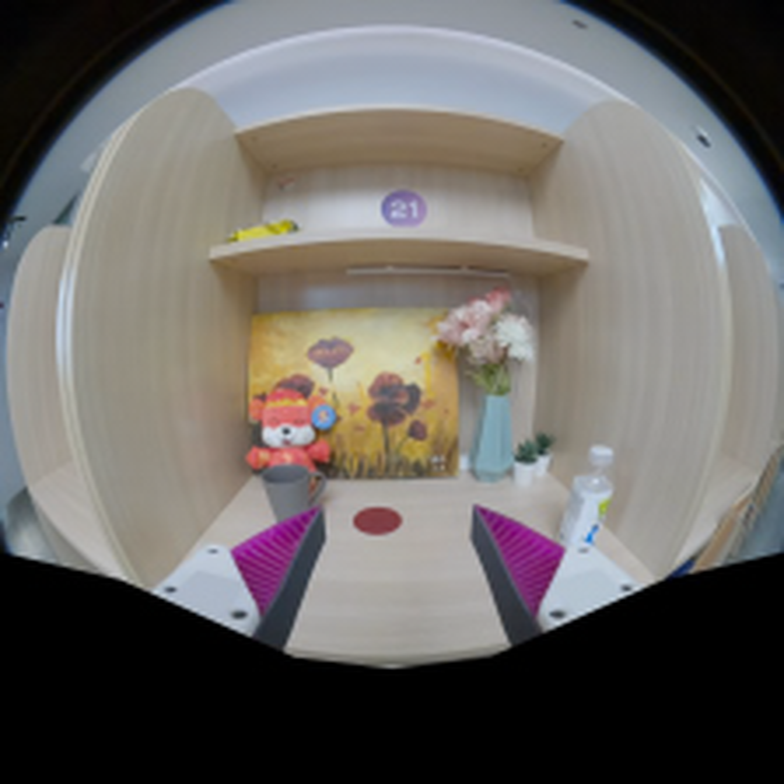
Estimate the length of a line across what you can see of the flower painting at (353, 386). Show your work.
True size: about 39.5 cm
Opposite edges: (353, 309), (353, 477)
Apparent size = 477 - 309 = 168 px
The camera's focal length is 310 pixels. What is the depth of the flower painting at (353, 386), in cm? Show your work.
Depth = focal length * true size / apparent size = 310 * 39.5 / 168 = 72.9 cm
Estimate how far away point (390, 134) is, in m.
0.521
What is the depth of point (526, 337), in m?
0.598
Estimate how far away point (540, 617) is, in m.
0.060
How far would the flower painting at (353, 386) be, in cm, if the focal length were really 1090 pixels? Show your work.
Depth = focal length * true size / apparent size = 1090 * 39.5 / 168 = 256.3 cm
